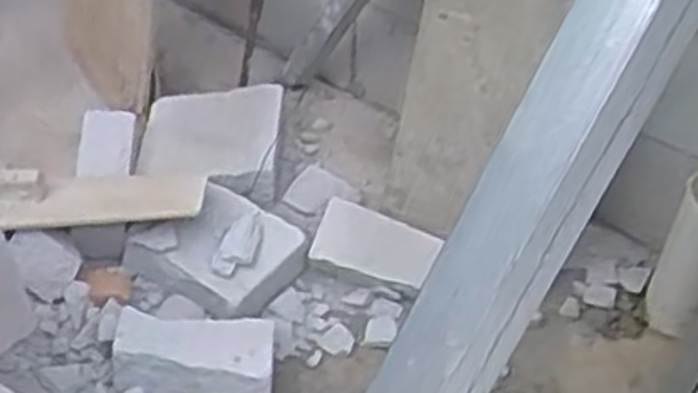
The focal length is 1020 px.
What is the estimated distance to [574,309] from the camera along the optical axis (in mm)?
1339

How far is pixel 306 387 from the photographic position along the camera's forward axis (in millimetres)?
1271

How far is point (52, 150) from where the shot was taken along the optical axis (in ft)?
5.054

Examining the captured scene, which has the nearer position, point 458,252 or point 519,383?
point 458,252

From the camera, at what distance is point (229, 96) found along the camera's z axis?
1.480 m

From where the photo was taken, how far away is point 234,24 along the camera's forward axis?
160.9 cm

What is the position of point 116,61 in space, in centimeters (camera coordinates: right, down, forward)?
(-35.8, -20.8, 156.3)

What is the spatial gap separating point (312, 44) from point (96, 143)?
338 millimetres

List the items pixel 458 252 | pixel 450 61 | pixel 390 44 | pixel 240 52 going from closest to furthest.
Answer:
pixel 458 252 → pixel 450 61 → pixel 390 44 → pixel 240 52

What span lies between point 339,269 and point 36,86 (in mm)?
647

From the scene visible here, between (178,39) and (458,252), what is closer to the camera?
(458,252)

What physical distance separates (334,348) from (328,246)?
5.22 inches

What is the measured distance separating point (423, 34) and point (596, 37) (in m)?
0.873

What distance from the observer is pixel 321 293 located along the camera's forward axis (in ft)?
4.410

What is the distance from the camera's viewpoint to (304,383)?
50.34 inches

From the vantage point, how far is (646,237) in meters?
1.345

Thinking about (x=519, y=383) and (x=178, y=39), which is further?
(x=178, y=39)

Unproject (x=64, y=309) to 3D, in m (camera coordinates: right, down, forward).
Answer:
(-0.367, 0.146, 1.308)

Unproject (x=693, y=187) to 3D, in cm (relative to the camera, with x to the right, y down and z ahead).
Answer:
(40.6, -1.1, 123.1)

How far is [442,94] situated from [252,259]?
317 millimetres

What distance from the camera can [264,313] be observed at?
131.8 centimetres

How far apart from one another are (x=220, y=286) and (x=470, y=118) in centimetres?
38.0

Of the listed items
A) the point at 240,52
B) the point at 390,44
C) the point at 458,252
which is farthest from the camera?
the point at 240,52
